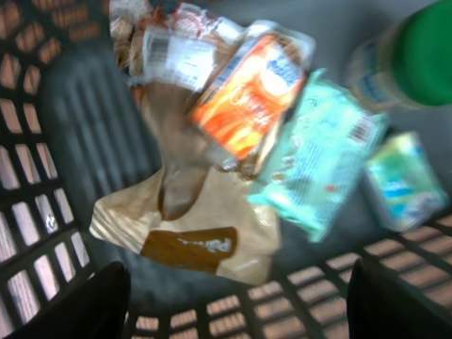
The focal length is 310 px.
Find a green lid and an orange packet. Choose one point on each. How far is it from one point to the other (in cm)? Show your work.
Green lid: pixel (446, 48), depth: about 19.1 cm
Orange packet: pixel (250, 95), depth: about 21.1 cm
Difference in the image plane: about 12.6 cm
Depth difference = 21.1 - 19.1 = 2.0 cm
Distance = sqrt(difference in the image plane^2 + depth difference^2) = sqrt(12.6^2 + 2.0^2) = 12.8 cm
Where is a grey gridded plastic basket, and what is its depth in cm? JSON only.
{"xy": [8, 262], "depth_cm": 16.0}
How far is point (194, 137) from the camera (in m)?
0.221
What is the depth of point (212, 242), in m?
0.227
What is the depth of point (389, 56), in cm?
20.7
